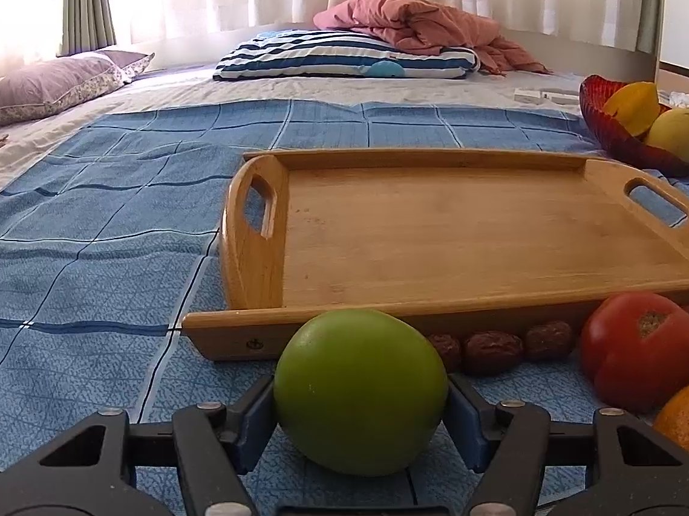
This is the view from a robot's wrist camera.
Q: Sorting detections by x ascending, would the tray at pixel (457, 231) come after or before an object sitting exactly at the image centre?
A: after
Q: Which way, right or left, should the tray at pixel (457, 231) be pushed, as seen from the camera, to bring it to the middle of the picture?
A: left
